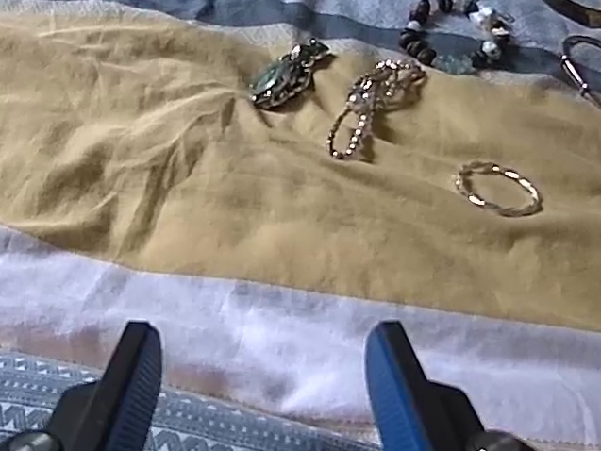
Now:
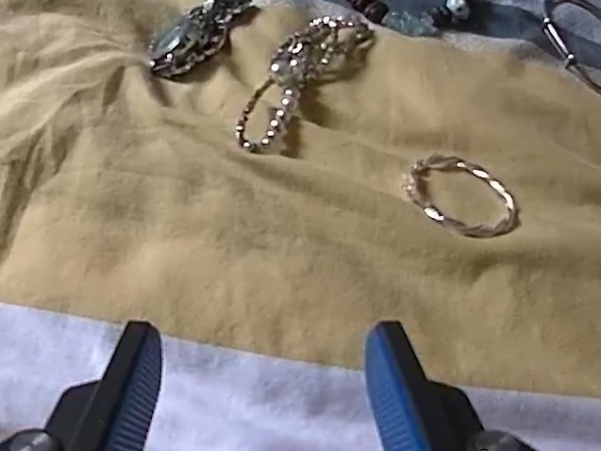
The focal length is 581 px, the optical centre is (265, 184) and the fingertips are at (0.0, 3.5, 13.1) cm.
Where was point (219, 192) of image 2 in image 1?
[316, 188]
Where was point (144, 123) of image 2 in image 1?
[255, 140]
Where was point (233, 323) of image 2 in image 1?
[332, 276]
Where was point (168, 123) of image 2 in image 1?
[273, 140]
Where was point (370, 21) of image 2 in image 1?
[422, 63]
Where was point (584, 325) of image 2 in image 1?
[595, 282]
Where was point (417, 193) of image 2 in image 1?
[463, 187]
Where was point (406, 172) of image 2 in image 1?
[454, 173]
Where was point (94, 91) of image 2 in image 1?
[214, 117]
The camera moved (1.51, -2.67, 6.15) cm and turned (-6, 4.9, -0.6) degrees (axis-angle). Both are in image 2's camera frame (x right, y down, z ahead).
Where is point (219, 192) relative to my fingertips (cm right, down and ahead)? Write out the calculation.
In image 1: (316, 188)
Lens distortion: small
With the camera's turn undone = (316, 188) rotated by (6, -4.9, 0.6) degrees = (267, 127)
Parallax in y = 127 - 192 = -65 px
Pixels from centre = 127 - 184 = -57 px
Depth = (focal length * move down - pixels from centre * move ahead) / parallax = (581 * (-2.67) - (-57) * 6.15) / (-65) = (-1551.27 - (-350.55)) / (-65) = -1200.72 / (-65) = 18.5 cm
Right of the camera = (x - centre x) * depth / focal length = (219 - 265) * 18.5 / 581 = -1.5 cm
Down from the camera = (y - centre y) * depth / focal length = (192 - 184) * 18.5 / 581 = 0.3 cm
Offset = (right, down, depth) - fingertips = (-1.5, 0.3, 18.5) - (0.0, 3.5, 13.1) = (-1.5, -3.2, 5.4) cm
Would the fingertips close on that exact spot? no
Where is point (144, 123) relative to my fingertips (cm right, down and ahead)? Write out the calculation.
In image 1: (255, 140)
Lens distortion: small
With the camera's turn undone = (255, 140) rotated by (6, -4.9, 0.6) degrees = (205, 77)
Parallax in x = 205 - 144 = 61 px
Pixels from centre = 205 - 265 = -60 px
Depth = (focal length * move right - pixels from centre * move ahead) / parallax = (581 * 1.51 - (-60) * 6.15) / 61 = (877.31 - (-369)) / 61 = 1246.31 / 61 = 20.4 cm
Right of the camera = (x - centre x) * depth / focal length = (144 - 265) * 20.4 / 581 = -4.2 cm
Down from the camera = (y - centre y) * depth / focal length = (123 - 184) * 20.4 / 581 = -2.1 cm
Offset = (right, down, depth) - fingertips = (-4.2, -2.1, 20.4) - (0.0, 3.5, 13.1) = (-4.2, -5.6, 7.3) cm
Would the fingertips close on that exact spot? no
